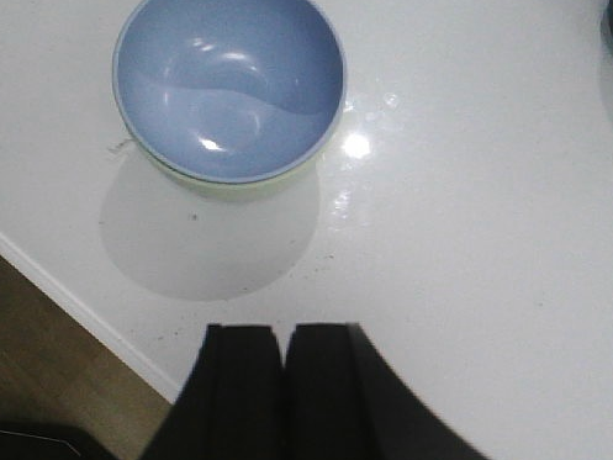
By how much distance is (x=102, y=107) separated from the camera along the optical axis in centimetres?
41.9

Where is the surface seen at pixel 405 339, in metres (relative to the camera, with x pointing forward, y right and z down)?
(0.367, 0.058, 0.065)

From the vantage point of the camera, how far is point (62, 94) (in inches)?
16.54

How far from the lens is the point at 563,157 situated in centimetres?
42.8

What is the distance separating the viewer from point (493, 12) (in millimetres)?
479

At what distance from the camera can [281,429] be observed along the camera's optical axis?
9.1 cm

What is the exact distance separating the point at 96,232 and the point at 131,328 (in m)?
0.07

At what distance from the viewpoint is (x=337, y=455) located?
0.09m

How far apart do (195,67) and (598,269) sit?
0.947 ft

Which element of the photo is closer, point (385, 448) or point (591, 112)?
point (385, 448)

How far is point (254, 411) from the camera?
9.0 cm

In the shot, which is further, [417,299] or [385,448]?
[417,299]

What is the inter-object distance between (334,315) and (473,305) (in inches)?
3.34

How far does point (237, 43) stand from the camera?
1.317 ft

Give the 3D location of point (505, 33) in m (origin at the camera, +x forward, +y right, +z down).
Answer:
(0.471, 0.151, -0.150)

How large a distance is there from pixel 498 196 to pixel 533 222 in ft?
0.09

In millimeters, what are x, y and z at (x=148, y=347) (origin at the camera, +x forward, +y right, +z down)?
(353, -92, 68)

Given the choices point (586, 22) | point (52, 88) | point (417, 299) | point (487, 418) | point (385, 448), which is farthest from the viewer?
point (586, 22)

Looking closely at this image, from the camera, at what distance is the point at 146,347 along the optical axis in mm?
353

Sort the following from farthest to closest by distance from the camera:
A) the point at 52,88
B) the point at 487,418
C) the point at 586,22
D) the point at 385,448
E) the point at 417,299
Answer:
1. the point at 586,22
2. the point at 52,88
3. the point at 417,299
4. the point at 487,418
5. the point at 385,448

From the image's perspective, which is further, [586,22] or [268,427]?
[586,22]

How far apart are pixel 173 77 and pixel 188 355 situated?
0.585ft

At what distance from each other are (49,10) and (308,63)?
214 mm
